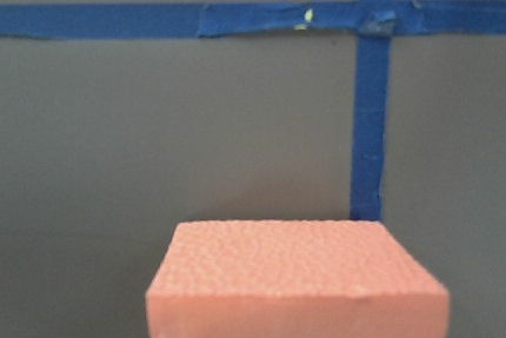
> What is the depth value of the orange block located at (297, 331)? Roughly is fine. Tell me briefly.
11 centimetres, roughly.
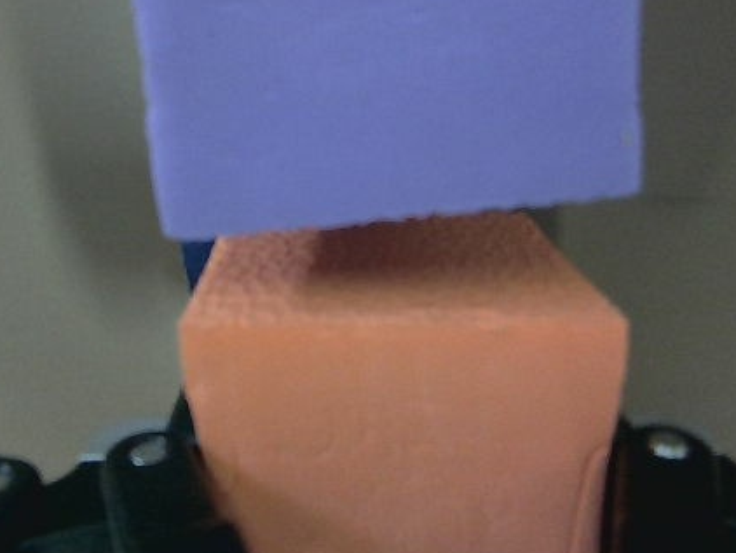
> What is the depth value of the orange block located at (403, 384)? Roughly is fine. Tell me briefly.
11 centimetres, roughly.
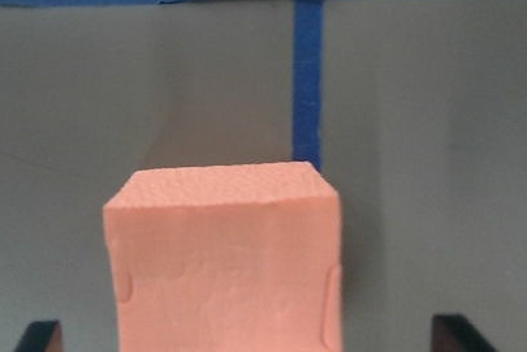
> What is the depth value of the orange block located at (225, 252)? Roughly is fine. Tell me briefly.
15 centimetres, roughly.
